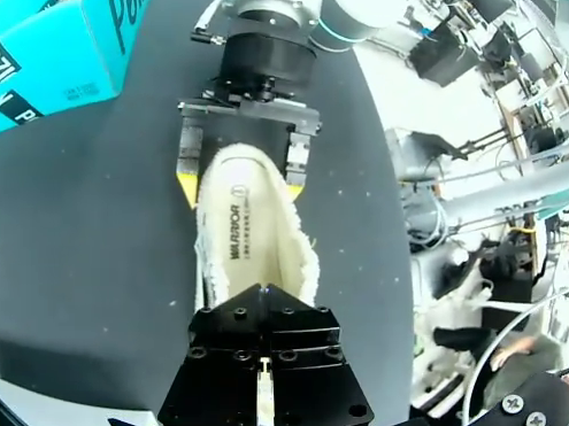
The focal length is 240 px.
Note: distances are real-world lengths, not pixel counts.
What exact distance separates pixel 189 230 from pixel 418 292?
956 mm

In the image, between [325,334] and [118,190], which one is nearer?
[325,334]

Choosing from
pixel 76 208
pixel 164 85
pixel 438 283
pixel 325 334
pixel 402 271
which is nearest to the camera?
pixel 325 334

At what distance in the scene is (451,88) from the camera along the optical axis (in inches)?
79.45

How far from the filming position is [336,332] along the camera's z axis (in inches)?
2.99

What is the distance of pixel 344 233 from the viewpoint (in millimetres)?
294

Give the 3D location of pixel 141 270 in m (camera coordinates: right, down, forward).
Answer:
(-0.142, 0.060, 0.210)

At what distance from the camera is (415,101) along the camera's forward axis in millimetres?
1622

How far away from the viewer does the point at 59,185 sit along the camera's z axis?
184 mm

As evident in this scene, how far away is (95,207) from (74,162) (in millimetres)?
65

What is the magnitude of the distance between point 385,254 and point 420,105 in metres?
1.90

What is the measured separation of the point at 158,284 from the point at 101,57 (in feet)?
0.80

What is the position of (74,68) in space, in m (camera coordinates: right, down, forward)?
(-0.214, -0.148, 0.144)

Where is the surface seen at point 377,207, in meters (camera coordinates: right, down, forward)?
(0.130, -0.007, 0.321)

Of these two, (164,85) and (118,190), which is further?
(164,85)

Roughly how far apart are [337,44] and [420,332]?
1.59 metres

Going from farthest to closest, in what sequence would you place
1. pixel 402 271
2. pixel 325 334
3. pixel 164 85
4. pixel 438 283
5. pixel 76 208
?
pixel 438 283 > pixel 402 271 > pixel 164 85 > pixel 76 208 > pixel 325 334

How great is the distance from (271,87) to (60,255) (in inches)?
10.72

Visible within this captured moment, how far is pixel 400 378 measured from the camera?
0.972 feet

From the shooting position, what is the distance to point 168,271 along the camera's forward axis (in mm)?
219

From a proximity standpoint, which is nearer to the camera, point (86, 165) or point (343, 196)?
point (86, 165)

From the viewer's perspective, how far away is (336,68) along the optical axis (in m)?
0.35

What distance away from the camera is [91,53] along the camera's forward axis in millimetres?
139
